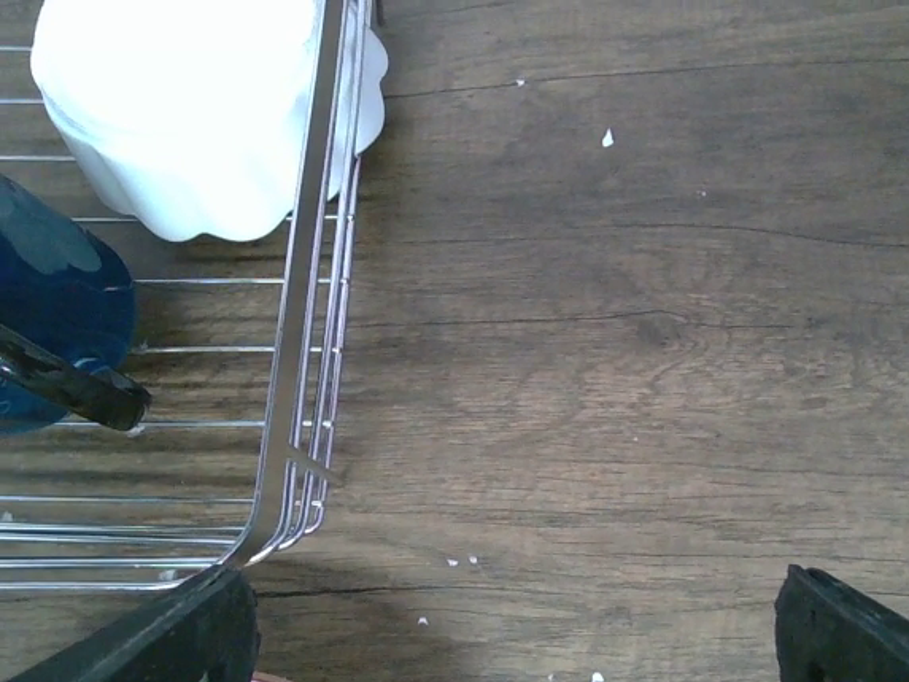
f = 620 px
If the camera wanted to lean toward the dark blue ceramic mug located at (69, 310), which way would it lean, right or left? Left.
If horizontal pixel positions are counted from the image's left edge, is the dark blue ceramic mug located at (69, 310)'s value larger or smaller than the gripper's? Smaller.
